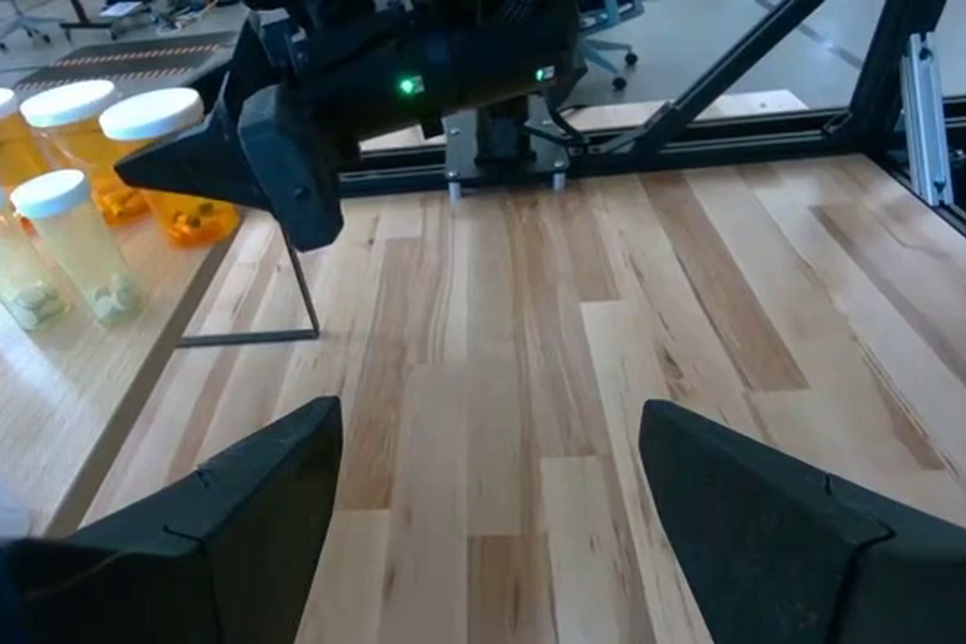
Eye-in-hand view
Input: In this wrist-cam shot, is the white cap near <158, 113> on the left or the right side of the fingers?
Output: It's left for the white cap near <158, 113>.
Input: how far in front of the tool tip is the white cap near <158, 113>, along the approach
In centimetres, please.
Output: 17.2 cm.
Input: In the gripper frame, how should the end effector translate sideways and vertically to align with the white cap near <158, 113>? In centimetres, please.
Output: It's 13.9 cm to the left and 5.7 cm up in the gripper's frame.
